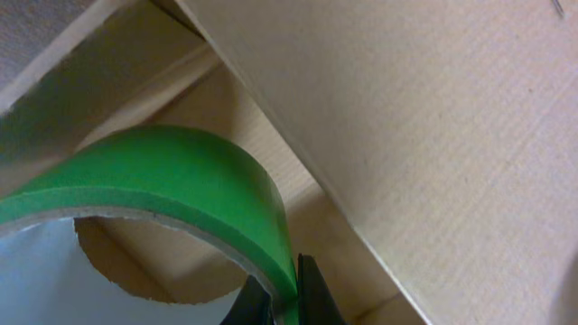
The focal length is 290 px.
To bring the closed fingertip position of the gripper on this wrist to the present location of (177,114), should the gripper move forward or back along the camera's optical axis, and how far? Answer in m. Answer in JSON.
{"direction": "forward", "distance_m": 0.073}

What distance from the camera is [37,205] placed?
6.3cm

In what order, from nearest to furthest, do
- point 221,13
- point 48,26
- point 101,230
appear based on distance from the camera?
point 221,13 → point 48,26 → point 101,230

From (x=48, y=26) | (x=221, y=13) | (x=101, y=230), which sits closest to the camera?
(x=221, y=13)

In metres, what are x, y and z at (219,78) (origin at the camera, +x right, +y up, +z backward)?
(-0.037, 0.046, -0.163)

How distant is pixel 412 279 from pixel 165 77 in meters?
0.155

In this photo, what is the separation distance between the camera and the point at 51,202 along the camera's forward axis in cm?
6.3

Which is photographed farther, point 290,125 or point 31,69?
point 31,69

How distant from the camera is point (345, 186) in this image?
0.073 meters

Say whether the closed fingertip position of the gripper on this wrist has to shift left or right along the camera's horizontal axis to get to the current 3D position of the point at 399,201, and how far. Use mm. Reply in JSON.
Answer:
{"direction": "right", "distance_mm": 30}

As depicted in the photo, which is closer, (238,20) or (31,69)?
(238,20)

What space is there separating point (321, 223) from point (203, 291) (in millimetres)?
93

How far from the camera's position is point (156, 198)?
0.064m

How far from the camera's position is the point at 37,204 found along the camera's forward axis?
6.3cm

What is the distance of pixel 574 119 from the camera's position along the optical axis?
0.098 metres

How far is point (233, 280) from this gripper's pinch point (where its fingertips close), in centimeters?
11.6

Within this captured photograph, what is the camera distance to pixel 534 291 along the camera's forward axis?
9.4 centimetres

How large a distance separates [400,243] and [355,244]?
0.367ft

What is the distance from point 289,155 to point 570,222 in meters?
0.122

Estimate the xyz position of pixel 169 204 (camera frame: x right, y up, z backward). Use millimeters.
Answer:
(-26, -9, -65)

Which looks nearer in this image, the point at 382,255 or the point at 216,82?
the point at 382,255

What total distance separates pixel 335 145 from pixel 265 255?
31 millimetres

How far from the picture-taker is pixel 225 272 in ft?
0.634

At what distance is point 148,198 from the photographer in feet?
0.210

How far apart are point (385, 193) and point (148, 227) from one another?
0.525ft

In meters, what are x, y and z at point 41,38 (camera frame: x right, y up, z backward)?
(-0.134, 0.068, -0.159)

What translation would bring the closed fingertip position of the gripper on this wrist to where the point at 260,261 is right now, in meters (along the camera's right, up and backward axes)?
(-0.006, 0.011, 0.024)
